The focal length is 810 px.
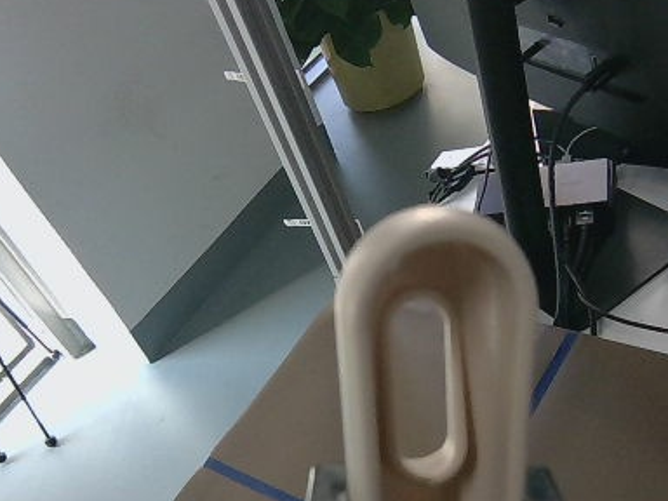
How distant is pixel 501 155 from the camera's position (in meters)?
0.729

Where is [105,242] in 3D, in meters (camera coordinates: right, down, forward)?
(-0.537, -0.017, 1.951)

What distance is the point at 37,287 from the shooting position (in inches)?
82.69

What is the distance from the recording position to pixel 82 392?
2091 millimetres

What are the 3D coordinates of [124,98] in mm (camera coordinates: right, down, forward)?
(-478, -346, 1915)

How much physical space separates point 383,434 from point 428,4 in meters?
0.775

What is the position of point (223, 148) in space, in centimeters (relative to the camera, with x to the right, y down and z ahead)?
(-28.8, -26.5, 217.0)

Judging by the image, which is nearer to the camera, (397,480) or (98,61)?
(397,480)

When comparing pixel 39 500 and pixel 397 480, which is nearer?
pixel 397 480

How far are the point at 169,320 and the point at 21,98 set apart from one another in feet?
2.193

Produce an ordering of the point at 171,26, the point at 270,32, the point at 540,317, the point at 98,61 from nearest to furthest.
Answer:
the point at 270,32 → the point at 540,317 → the point at 98,61 → the point at 171,26

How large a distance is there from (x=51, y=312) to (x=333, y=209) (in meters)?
1.600

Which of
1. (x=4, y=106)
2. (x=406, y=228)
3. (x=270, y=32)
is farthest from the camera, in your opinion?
(x=4, y=106)

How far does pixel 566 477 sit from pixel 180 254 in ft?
5.451

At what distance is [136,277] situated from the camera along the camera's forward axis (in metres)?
2.034

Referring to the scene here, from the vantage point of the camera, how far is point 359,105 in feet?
8.611

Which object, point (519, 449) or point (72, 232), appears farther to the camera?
point (72, 232)

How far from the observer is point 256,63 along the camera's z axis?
2.132ft

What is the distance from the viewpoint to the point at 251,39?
0.636 meters

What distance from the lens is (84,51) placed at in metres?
1.822

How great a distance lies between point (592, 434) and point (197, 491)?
1.071 ft

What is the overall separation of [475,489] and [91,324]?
2.111 meters

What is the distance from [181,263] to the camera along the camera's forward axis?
2.131 metres
